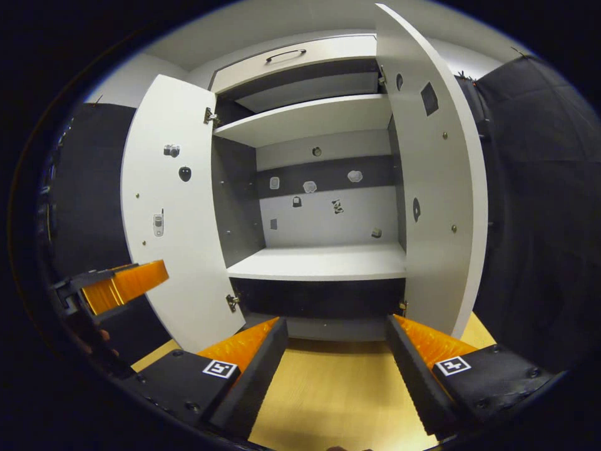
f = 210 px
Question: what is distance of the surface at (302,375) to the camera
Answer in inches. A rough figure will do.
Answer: Estimated at 16 in.

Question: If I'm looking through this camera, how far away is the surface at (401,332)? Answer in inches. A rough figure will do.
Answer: Roughly 4 in.

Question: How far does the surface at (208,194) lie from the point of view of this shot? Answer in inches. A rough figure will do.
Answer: 20 in from the camera.

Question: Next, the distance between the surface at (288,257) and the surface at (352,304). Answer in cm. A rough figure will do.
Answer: Around 28 cm, point to point.

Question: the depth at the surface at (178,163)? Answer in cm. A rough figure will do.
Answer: Estimated at 40 cm.

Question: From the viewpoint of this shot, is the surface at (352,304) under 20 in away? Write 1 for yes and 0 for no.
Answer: 0

